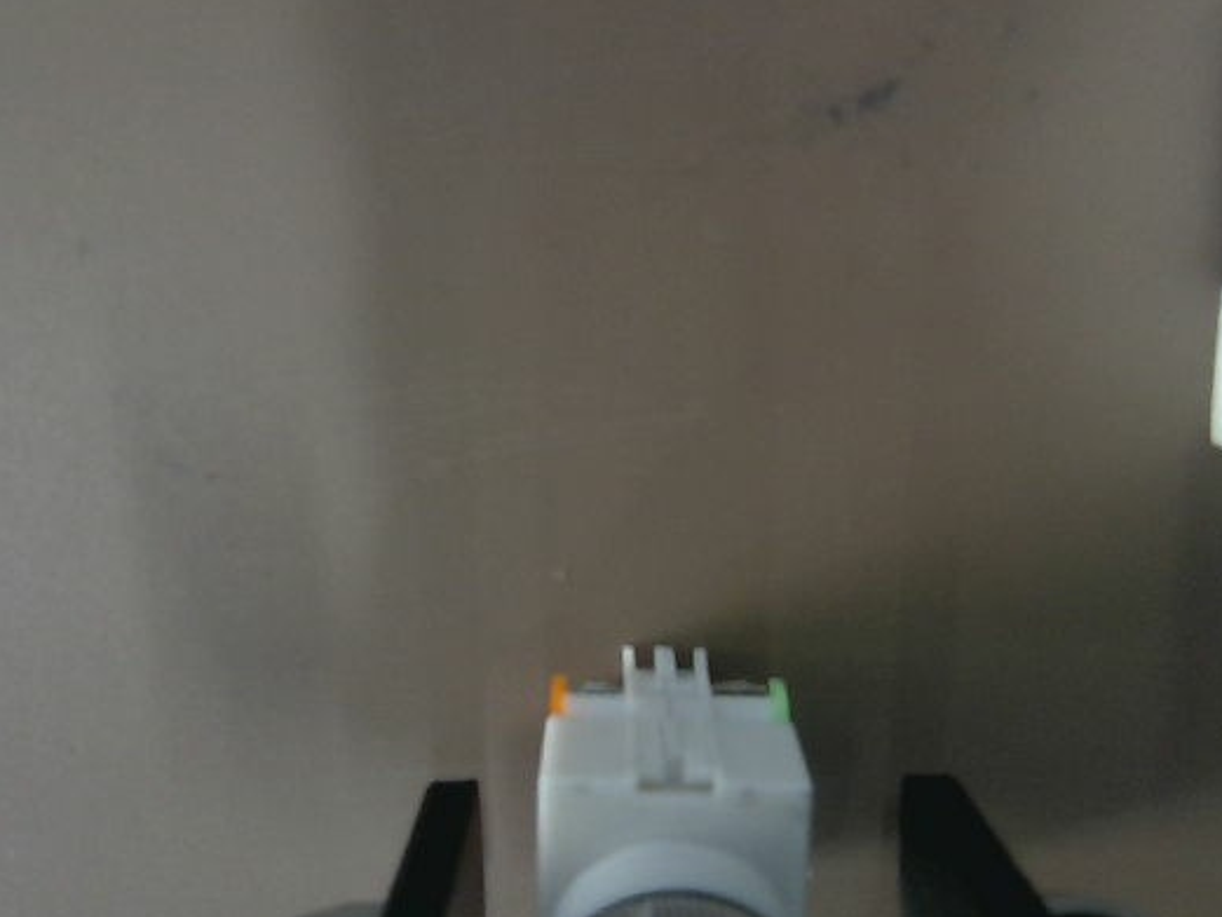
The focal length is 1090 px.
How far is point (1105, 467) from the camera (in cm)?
14.4
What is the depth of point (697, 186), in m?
0.14
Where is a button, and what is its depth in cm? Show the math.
Pixel: (671, 784)
Opposite edges: (535, 824), (810, 824)
Span in pixels = 810 - 535 = 275 px
Actual span ≈ 3.0 cm
Distance from the camera = focal length · actual span / span in pixels = 1090 · 3.0 / 275 = 11.9 cm
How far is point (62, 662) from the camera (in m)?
0.15
